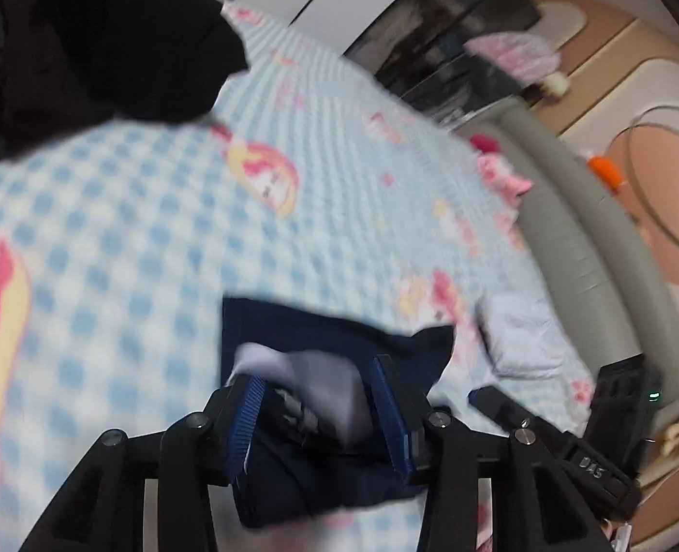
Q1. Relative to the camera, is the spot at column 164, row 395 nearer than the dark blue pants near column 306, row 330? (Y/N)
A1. Y

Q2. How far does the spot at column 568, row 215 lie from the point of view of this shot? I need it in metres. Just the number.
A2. 0.861

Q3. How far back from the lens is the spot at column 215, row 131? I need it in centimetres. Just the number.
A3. 28.8

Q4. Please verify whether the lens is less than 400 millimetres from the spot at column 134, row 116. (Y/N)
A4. Y

